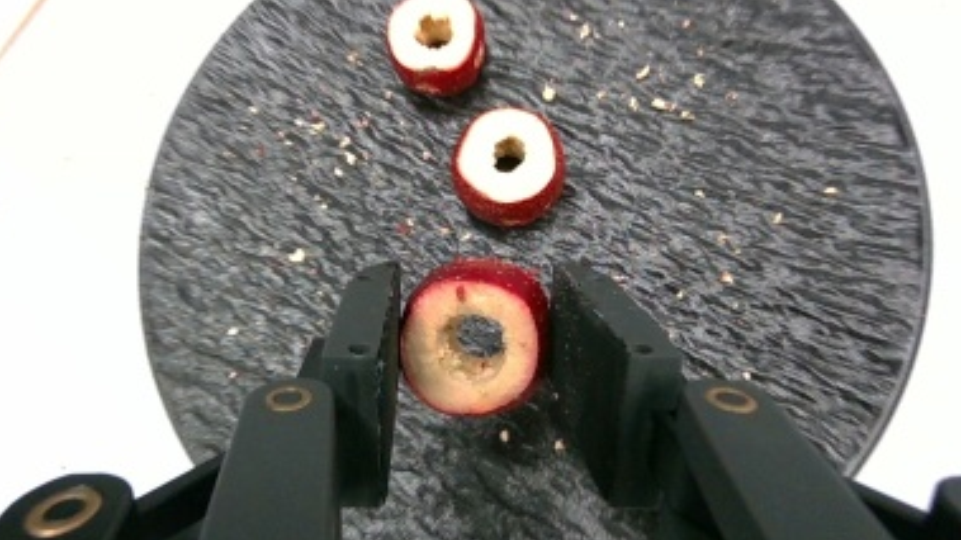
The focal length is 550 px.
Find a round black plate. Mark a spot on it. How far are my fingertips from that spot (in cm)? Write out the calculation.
Where the fingertips would meet: at (473, 290), depth ≈ 11.2 cm
Round black plate: at (746, 209), depth ≈ 14.2 cm
Forward = object depth − fingertip depth = 14.2 − 11.2 = 3.0 cm
Right of the fingertips ≈ 7.3 cm
Down from the fingertips ≈ -1.9 cm
Total distance = √(forward² + right² + down²) = √(3.0² + 7.3² + (-1.9)²) = 8.1 cm
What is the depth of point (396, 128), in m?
0.174
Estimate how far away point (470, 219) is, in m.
0.163
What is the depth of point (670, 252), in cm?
14.7
